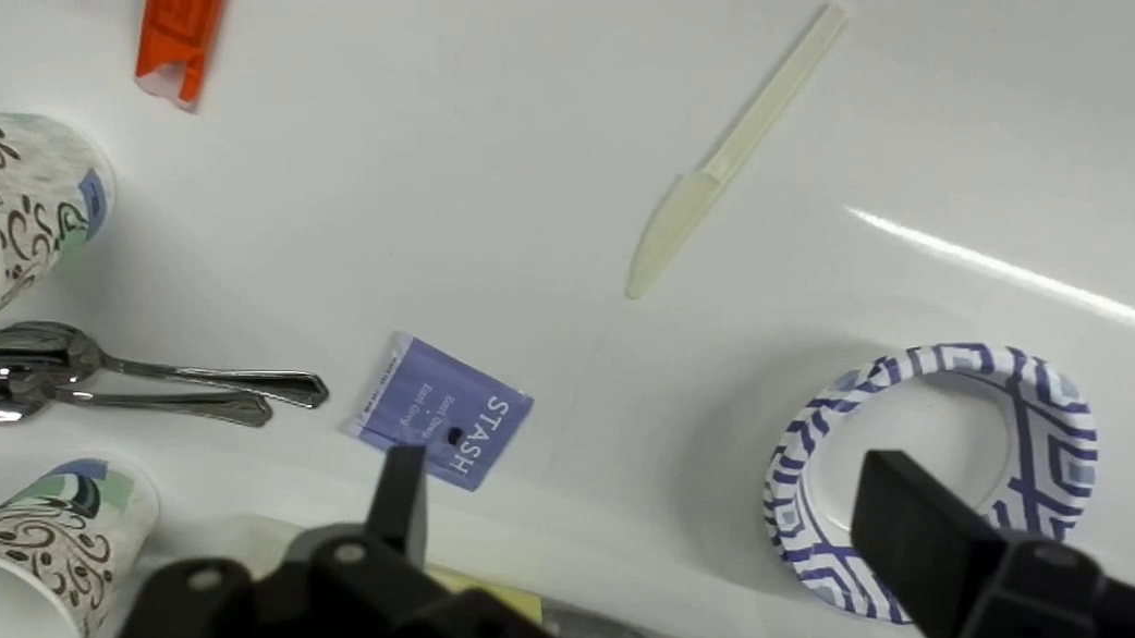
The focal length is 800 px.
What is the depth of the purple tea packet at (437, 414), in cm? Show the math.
Actual size: about 8.0 cm
Endpoints: (370, 380), (505, 449)
Apparent size = sqrt((505 - 370)^2 + (449 - 380)^2) = 152 px
Distance from the camera = focal length * actual size / apparent size = 800 * 8.0 / 152 = 42.1 cm
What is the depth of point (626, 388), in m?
0.41
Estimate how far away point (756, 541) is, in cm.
44.6
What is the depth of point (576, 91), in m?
0.35
